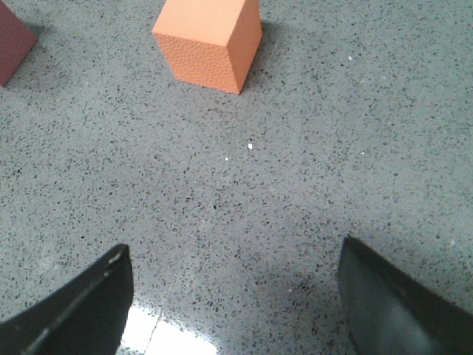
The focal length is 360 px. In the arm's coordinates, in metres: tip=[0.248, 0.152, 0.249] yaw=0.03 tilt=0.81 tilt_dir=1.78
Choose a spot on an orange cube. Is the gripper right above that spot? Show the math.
Orange cube: at (208, 38)
Going straight down, the gripper lands at: (282, 303)
Offset right in the picture ≈ -0.034 m
Offset up in the picture ≈ 0.169 m
Picture right, in the arm's axes = (cos(yaw), sin(yaw)) = (cos(0.03), sin(0.03)) = (1.000, 0.030)
Picture up, in the arm's axes = (-sin(yaw), cos(yaw)) = (-0.030, 1.000)
Move = offset right × picture right + offset up × picture up = -0.034 × (1.000, 0.030) + 0.169 × (-0.030, 1.000) = (-0.039, 0.168) m
Goal = tip + move = (0.248, 0.152) + (-0.039, 0.168) = (0.209, 0.320) m
Length of the move = √((-0.039)² + 0.168²) = 0.172 m
Lined up (within 0.02 m)? 0.172 ≥ 0.02, so no
